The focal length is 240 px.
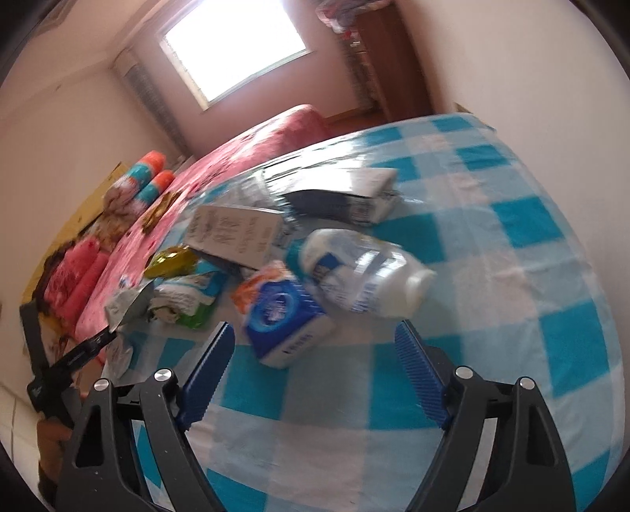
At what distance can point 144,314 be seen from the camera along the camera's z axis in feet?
0.941

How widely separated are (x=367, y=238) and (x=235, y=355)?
142 mm

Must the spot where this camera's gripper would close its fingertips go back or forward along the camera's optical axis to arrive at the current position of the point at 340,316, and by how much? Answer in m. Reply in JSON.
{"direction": "forward", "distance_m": 0.040}

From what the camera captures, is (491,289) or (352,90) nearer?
(491,289)

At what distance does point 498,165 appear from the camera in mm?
195

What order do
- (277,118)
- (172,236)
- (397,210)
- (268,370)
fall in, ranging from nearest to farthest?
(268,370) → (397,210) → (172,236) → (277,118)

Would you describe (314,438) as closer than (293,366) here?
Yes

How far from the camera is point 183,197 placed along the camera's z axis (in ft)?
3.528

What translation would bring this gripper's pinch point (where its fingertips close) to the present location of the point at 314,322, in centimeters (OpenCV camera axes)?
(-0.3, 0.2, 1.9)

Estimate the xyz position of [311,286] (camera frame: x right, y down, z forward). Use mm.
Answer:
(-5, 21, 198)

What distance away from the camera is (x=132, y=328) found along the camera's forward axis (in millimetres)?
280

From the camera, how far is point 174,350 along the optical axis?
215mm

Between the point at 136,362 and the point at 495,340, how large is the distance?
36.8cm

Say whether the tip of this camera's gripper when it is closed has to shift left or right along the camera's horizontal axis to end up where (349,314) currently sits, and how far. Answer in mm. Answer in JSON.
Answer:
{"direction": "right", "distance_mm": 22}

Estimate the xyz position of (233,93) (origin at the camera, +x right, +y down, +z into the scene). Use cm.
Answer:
(-95.6, -191.2, 217.5)

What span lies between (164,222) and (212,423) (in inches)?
43.66

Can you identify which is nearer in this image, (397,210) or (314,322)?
(314,322)

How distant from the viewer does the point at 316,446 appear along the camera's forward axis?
0.114 metres

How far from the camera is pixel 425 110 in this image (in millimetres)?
1247

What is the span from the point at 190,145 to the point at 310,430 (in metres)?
3.476

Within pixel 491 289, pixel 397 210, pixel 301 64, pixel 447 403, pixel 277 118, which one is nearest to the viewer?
pixel 447 403

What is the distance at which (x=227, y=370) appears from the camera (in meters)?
0.175

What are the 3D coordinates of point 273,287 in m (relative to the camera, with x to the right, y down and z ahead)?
(-0.032, 0.020, 0.175)

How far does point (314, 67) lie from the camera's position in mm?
1911

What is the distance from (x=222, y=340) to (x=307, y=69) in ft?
8.966

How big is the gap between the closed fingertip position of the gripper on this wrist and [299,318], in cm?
2.4

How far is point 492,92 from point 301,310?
84.2 centimetres
